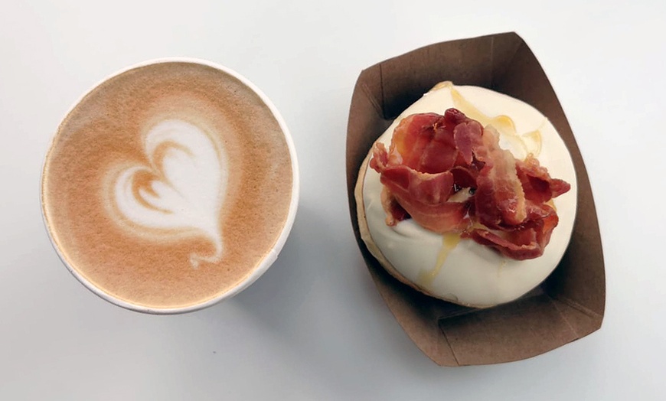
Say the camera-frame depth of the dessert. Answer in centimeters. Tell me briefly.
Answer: Measured from the camera, the dessert is 28.5 cm away.
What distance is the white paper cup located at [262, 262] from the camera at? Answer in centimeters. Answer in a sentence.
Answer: The white paper cup located at [262, 262] lies at roughly 28.0 cm from the camera.
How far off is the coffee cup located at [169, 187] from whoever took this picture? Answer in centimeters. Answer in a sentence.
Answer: From where the picture was taken, the coffee cup located at [169, 187] is about 28.8 cm away.
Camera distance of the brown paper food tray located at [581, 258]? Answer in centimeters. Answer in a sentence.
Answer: The brown paper food tray located at [581, 258] appears at a camera distance of 32.8 cm.
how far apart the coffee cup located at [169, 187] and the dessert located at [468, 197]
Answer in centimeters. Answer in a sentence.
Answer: The distance separating the coffee cup located at [169, 187] and the dessert located at [468, 197] is roughly 10.9 cm.
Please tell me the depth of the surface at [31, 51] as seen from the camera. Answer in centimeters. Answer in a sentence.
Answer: The surface at [31, 51] appears at a camera distance of 36.2 cm.
